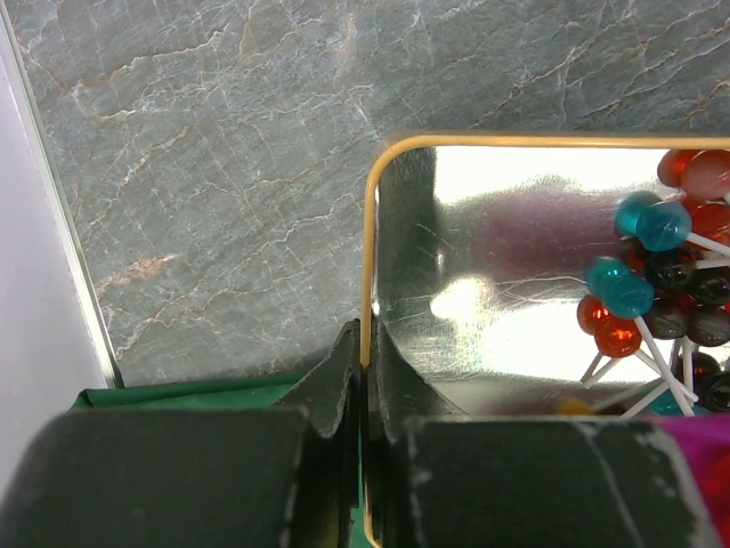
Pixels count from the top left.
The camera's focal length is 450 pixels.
> How far does the camera sit from point (x=254, y=321)? Answer in a sentence.
That's 24.5 cm.
> Determine whether point (x=569, y=61) or point (x=177, y=365) is closer to the camera. Answer in a sentence.
That's point (x=569, y=61).
> Taking point (x=487, y=127) as the reference, how far behind it is point (x=47, y=403) in depth? Tell me briefly.
Looks like 14.3 cm.
